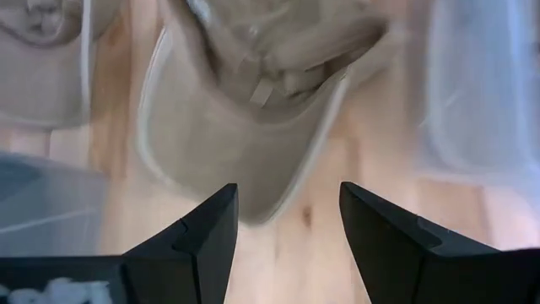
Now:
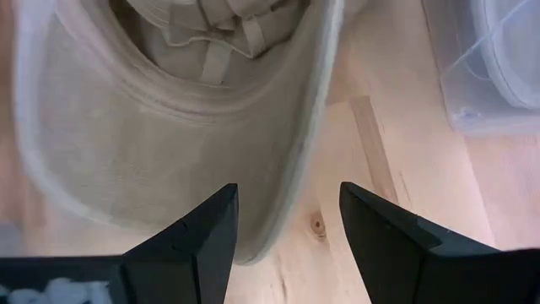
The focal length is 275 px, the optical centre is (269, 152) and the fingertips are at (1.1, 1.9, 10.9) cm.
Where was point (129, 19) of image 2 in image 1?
[212, 56]
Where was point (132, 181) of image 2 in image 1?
[192, 162]
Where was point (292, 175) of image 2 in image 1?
[299, 178]
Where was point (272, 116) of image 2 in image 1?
[293, 139]
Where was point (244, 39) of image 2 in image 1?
[283, 84]
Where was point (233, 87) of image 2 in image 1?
[270, 111]
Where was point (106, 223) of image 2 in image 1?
[172, 184]
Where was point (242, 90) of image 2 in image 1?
[276, 117]
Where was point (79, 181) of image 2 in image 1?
[162, 154]
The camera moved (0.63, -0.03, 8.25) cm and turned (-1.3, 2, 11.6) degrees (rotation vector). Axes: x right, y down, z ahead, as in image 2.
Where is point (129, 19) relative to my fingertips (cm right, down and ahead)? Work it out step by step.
Same point in image 1: (212, 56)
Lens distortion: small
Corrected for the turn = (212, 56) rotated by (1.3, -2, -11.6) degrees = (182, 63)
Shift in x = 182 - 129 = 53 px
Pixels from centre = 182 - 269 = -87 px
Depth = (focal length × move right - pixels from centre × move ahead) / shift = (275 × 0.63 - (-87) × 8.25) / 53 = (173.25 - (-717.75)) / 53 = 891 / 53 = 16.8 cm
Right of the camera ≈ -8.7 cm
Down from the camera ≈ -8.2 cm
Offset = (right, down, depth) - fingertips = (-8.7, -8.2, 16.8) - (1.1, 1.9, 10.9) = (-9.8, -10.1, 5.9) cm
Would closing now pinch that exact spot? no
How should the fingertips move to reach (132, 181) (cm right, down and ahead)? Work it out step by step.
Same point in image 1: (192, 162)
Lens distortion: small
Corrected for the turn = (192, 162) rotated by (1.3, -2, -11.6) degrees = (185, 172)
Shift in x = 185 - 132 = 53 px
Pixels from centre = 185 - 269 = -84 px
Depth = (focal length × move right - pixels from centre × move ahead) / shift = (275 × 0.63 - (-84) × 8.25) / 53 = (173.25 - (-693)) / 53 = 866.25 / 53 = 16.3 cm
Right of the camera = (x - centre x) × depth / focal length = (132 - 269) × 16.3 / 275 = -8.1 cm
Down from the camera = (y - centre y) × depth / focal length = (181 - 152) × 16.3 / 275 = 1.7 cm
Offset = (right, down, depth) - fingertips = (-8.1, 1.7, 16.3) - (1.1, 1.9, 10.9) = (-9.2, -0.2, 5.4) cm
Would closing now pinch that exact spot? no
